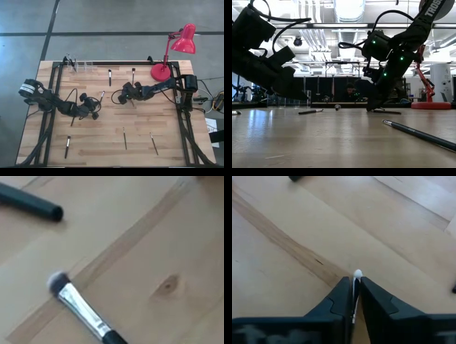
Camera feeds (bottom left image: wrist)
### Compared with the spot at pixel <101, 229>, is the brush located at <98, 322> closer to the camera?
Yes.

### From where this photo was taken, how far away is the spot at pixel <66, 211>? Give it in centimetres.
25

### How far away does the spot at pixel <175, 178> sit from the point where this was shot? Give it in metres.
0.26

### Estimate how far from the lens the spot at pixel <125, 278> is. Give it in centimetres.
19

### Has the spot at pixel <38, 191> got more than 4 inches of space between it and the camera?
Yes.

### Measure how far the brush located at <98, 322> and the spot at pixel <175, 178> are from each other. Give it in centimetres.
14

